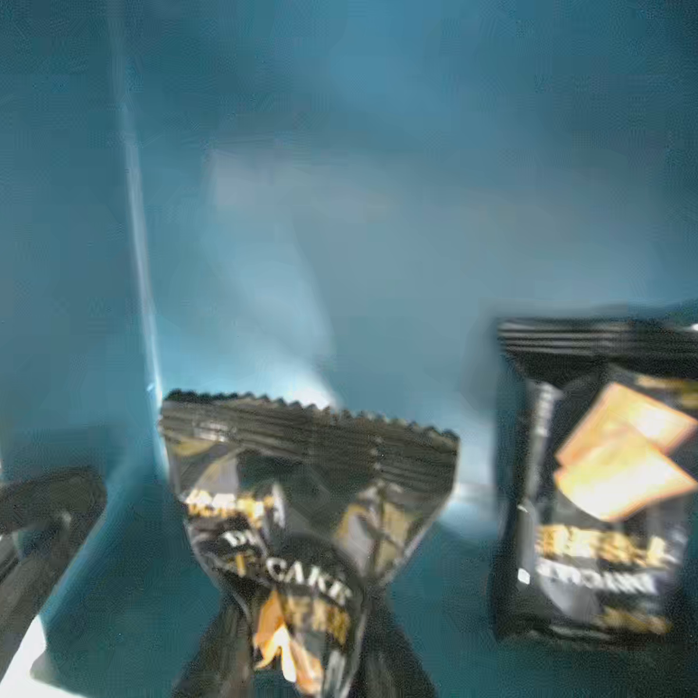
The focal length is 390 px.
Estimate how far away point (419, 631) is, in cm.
13.8
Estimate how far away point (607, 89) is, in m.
0.103
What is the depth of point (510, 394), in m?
0.127
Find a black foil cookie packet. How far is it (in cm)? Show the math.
Pixel: (627, 391)
Endpoints: (617, 645), (628, 320)
Span in the image = √((628 − 617)² + (645 − 320)²) = 325 px
Physical span ≈ 9.2 cm
Depth = focal length × physical span ÷ span in the image = 390 × 9.2 ÷ 325 = 11.0 cm
